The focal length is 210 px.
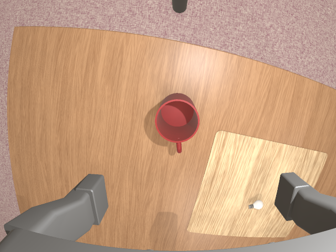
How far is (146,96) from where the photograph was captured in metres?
0.463

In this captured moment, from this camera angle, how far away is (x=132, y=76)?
1.487ft

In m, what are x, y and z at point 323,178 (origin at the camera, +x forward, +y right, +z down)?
(0.501, 0.470, 0.162)

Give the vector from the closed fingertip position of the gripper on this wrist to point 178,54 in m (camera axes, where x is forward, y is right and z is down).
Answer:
(0.326, 0.007, -0.193)

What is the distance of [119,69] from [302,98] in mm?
450

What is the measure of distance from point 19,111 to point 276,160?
712 mm

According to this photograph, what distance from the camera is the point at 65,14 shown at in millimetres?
1210

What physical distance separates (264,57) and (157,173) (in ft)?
3.718

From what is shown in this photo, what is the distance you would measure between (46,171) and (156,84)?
40.5cm

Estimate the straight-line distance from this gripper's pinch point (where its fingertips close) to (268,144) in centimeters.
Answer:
43.6

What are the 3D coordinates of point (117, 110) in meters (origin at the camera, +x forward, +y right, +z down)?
(0.475, -0.119, -0.034)

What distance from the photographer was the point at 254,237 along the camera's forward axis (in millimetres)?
562

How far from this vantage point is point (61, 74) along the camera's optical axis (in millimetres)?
457

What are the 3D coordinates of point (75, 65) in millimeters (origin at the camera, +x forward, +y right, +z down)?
(451, -221, -143)

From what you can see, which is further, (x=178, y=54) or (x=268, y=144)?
(x=268, y=144)

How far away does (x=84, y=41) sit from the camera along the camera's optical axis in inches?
17.15

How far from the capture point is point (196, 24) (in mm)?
1206

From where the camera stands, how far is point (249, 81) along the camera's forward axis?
0.443 metres

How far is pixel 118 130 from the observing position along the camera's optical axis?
0.487m

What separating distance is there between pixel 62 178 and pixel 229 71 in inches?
20.56

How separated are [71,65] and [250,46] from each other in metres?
1.146
